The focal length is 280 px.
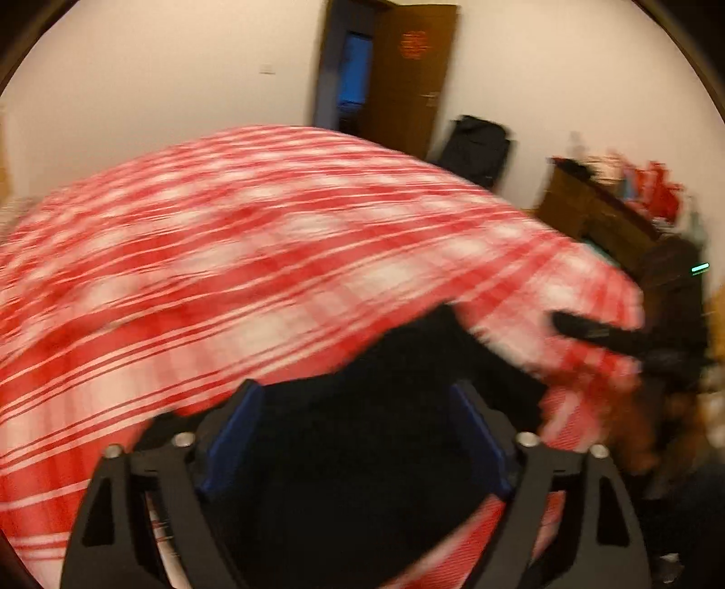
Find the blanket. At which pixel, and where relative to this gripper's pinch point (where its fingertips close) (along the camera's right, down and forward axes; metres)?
[226, 253], offset (-0.179, -0.112, 0.227)

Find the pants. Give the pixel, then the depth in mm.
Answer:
(372,435), 193 mm

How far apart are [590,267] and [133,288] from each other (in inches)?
29.97

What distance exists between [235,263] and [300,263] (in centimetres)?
8.9

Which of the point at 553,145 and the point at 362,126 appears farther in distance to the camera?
the point at 362,126

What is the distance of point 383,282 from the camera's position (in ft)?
1.097

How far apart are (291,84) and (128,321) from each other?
2.454m

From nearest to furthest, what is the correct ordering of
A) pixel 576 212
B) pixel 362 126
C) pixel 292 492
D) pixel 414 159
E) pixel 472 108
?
pixel 292 492 < pixel 414 159 < pixel 576 212 < pixel 472 108 < pixel 362 126

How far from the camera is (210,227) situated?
0.402m

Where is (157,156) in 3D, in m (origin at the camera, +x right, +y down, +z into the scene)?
(-0.766, -0.590, 0.755)

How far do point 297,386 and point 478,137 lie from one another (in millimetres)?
2444

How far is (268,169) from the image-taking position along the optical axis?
624 mm

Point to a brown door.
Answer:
[408,76]

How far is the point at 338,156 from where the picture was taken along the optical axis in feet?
2.580

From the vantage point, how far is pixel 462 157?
6.317 ft

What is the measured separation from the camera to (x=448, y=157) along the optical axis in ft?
6.596

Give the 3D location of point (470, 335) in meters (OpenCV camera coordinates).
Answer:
(0.117, 0.028, 0.259)

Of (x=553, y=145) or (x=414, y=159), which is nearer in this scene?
(x=414, y=159)

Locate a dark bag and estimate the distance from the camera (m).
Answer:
[476,150], 1.843 m

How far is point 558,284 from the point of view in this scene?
33.8 cm

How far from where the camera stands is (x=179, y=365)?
22.1 centimetres
